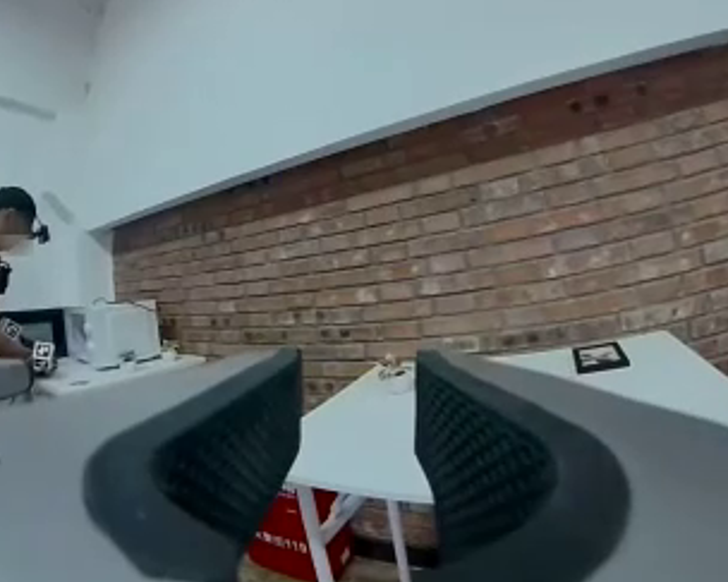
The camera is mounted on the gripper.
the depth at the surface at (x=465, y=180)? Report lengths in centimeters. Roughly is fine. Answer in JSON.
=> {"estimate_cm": 97}
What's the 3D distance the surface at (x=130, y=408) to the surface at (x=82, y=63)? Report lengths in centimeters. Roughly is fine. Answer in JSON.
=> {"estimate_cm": 286}
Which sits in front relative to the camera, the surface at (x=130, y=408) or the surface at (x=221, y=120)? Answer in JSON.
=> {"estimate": "surface at (x=130, y=408)"}
